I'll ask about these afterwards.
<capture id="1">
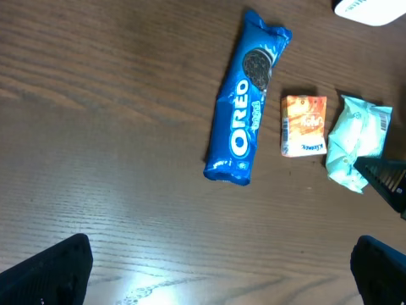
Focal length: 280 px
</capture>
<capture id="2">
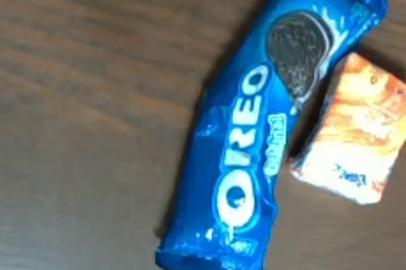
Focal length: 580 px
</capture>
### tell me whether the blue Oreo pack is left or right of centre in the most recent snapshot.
Right

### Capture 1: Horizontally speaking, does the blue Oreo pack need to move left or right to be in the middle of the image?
Left

